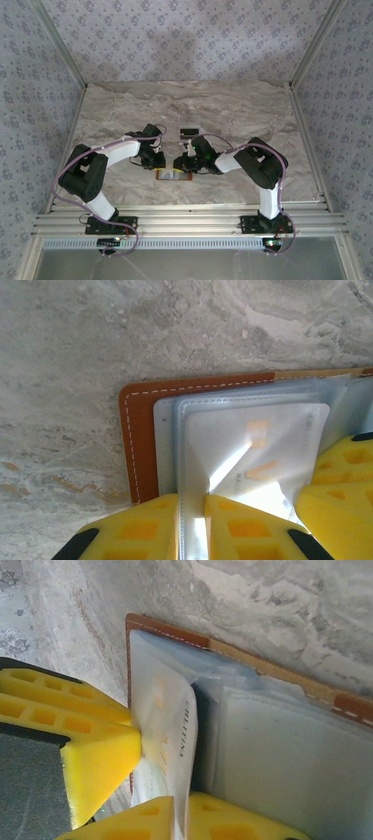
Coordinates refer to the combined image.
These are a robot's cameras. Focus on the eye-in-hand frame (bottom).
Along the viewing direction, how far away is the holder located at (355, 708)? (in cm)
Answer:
approx. 5.6 cm
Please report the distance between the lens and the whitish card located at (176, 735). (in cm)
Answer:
approx. 9.1 cm
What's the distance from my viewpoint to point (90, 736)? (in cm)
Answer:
approx. 10.1 cm
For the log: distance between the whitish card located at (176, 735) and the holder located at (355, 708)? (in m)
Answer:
approx. 0.050 m
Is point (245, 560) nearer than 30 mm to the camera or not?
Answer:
no
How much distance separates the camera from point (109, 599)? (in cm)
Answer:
approx. 15.6 cm
